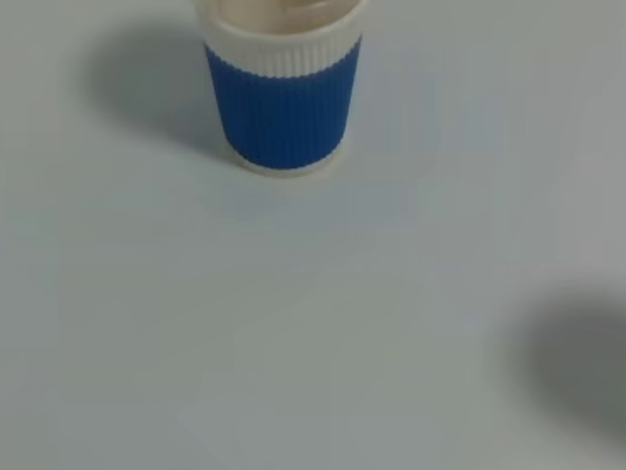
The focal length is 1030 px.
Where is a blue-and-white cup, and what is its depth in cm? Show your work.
Position in the image: (281, 46)
Opposite edges: (208, 56), (358, 56)
Span in pixels = 358 - 208 = 150 px
Physical span ≈ 6.0 cm
Depth = focal length × physical span / span in pixels = 1030 × 6.0 / 150 = 41.2 cm
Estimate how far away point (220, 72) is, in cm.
41.6
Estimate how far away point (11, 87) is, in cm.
50.8
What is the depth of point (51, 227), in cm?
45.0
